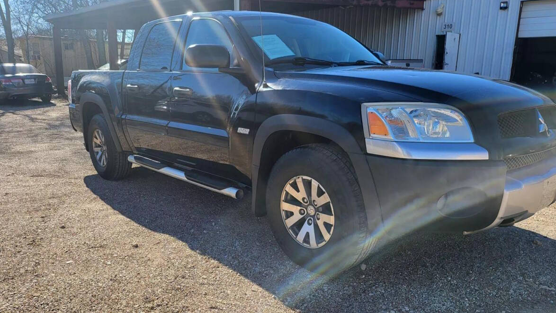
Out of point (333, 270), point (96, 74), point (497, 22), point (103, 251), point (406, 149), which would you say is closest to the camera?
point (406, 149)

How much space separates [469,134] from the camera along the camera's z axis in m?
2.38

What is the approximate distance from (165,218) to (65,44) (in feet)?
126

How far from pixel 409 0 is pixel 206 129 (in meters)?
12.8

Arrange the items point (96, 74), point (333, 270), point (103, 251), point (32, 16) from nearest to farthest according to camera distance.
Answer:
1. point (333, 270)
2. point (103, 251)
3. point (96, 74)
4. point (32, 16)

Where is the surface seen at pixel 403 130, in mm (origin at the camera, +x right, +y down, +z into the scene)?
(691, -143, 2383)

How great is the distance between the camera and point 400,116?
241cm

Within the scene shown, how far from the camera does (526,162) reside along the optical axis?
2.55 metres

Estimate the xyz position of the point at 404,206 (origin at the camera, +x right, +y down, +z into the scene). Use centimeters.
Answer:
(70, 28, 237)

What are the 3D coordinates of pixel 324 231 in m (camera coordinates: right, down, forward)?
(0.30, 0.48, 2.77)

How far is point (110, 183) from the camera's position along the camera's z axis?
5.28m

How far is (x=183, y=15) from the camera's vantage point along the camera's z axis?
430 cm

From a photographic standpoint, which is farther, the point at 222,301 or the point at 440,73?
the point at 440,73

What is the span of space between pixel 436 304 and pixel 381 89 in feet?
4.23

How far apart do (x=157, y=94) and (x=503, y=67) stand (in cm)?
1234

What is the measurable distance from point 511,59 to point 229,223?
40.8ft

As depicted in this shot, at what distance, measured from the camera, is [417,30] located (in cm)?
1533

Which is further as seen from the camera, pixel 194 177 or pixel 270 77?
pixel 194 177

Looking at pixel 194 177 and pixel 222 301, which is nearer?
pixel 222 301

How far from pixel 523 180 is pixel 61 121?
11706mm

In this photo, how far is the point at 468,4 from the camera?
1366 cm

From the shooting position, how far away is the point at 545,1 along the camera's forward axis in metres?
12.5

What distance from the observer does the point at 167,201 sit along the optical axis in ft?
14.8
